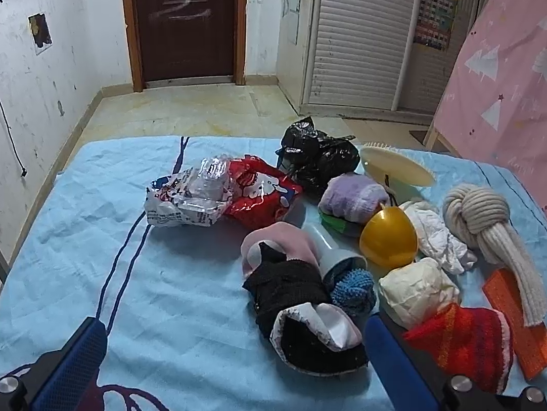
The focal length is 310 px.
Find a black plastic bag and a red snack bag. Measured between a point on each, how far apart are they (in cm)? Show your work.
Black plastic bag: at (313, 157), depth ≈ 24.2 cm
Red snack bag: at (266, 192), depth ≈ 21.3 cm
Offset across the image ≈ 5.4 cm
Depth offset = 24.2 - 21.3 = 2.9 cm
Straight-line distance = √(offset across the image² + depth offset²) = √(5.4² + 2.9²) = 6.1 cm
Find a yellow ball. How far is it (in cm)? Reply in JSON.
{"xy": [389, 242], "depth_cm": 18.4}
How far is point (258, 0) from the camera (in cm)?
183.5
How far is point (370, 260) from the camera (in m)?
0.199
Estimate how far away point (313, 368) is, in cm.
13.8
